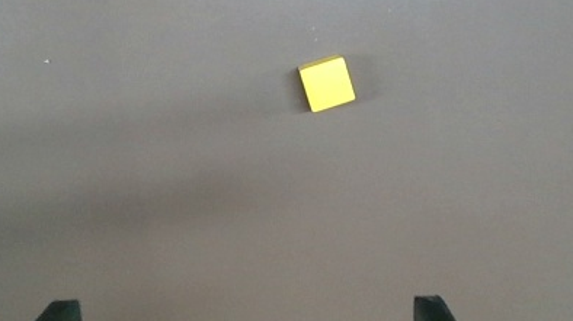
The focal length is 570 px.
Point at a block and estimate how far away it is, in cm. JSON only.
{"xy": [326, 77], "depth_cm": 62.0}
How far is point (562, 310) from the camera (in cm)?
71.0
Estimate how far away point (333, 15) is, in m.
0.649
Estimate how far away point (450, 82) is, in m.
0.663
